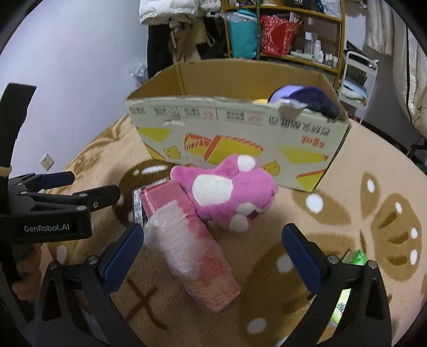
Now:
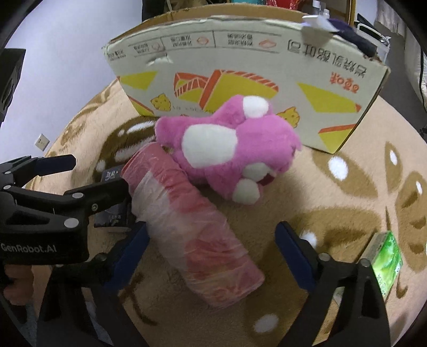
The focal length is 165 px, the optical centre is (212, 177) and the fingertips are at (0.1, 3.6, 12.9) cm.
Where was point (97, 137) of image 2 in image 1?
[112, 172]
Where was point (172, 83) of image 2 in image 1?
[183, 140]
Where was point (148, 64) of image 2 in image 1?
[165, 124]
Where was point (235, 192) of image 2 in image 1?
[231, 223]
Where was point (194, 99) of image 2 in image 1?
[200, 153]
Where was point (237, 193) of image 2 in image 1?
[232, 224]
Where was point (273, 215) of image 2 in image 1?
[259, 242]
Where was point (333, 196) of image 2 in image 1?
[309, 226]
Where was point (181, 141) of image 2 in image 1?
[192, 185]
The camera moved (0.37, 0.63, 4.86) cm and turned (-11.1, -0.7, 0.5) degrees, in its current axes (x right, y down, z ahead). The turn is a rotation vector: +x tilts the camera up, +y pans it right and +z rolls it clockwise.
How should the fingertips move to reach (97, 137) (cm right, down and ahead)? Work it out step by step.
Same point in image 1: (112, 172)
Lens distortion: too large to triangulate
Estimated depth ≈ 20.2 cm
Right of the camera ≈ -17.7 cm
Down from the camera ≈ -6.1 cm
Offset = (right, down, depth) − fingertips = (-17.7, -6.1, 20.2) − (0.1, 3.6, 12.9) = (-17.8, -9.7, 7.3) cm
Between the fingers? no
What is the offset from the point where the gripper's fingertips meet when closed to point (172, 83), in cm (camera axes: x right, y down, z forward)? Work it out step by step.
Same point in image 1: (183, 140)
Lens distortion: too large to triangulate
Estimated depth ≈ 12.9 cm
Right of the camera ≈ -3.6 cm
Down from the camera ≈ -8.5 cm
Offset = (right, down, depth) − fingertips = (-3.6, -8.5, 12.9) − (0.1, 3.6, 12.9) = (-3.7, -12.1, 0.0) cm
Between the fingers? no
